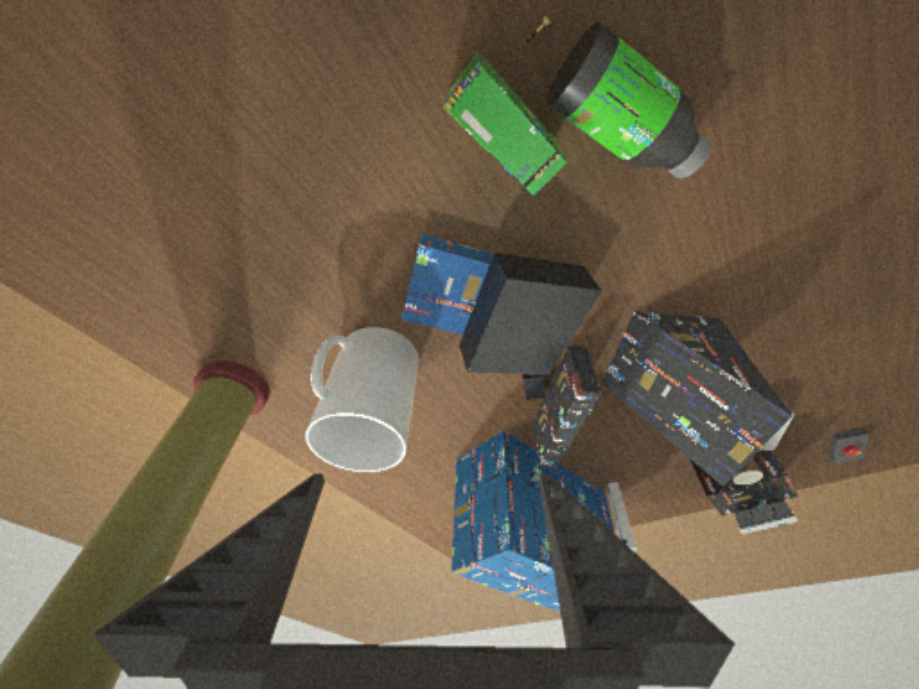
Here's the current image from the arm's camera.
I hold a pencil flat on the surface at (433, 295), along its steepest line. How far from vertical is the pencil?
90 deg.

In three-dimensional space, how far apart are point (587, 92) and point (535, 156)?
1.9 inches.

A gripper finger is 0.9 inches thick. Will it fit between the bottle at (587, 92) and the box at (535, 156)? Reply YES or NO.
NO.

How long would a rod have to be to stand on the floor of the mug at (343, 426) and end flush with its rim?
4.9 inches.

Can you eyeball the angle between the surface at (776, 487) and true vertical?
89 deg.

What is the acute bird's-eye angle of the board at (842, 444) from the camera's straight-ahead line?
30 deg.

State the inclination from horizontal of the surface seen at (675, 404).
55 deg.

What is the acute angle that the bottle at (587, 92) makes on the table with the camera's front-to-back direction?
62 deg.

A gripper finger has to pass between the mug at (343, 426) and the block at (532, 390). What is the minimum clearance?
5.1 inches.

